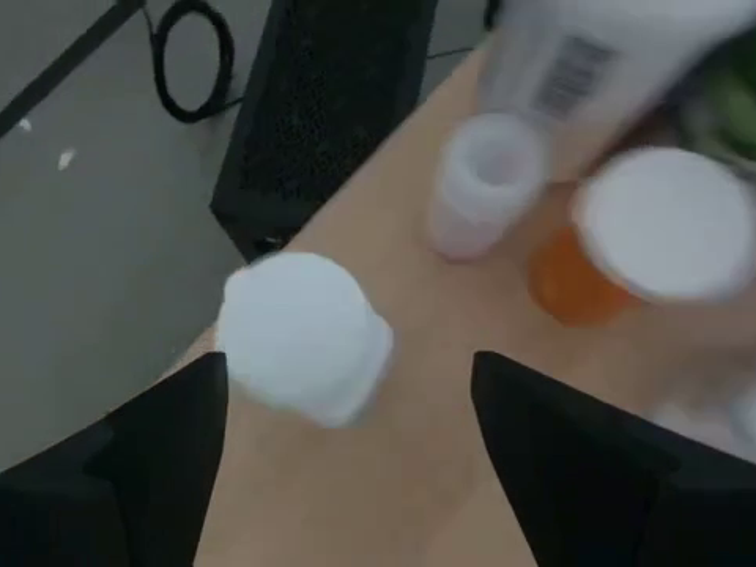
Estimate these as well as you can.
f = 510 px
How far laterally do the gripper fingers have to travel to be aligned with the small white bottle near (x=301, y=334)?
left by 0.4 inches
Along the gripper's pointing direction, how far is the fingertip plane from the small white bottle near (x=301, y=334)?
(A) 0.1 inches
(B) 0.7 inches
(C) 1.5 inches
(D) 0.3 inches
(B)
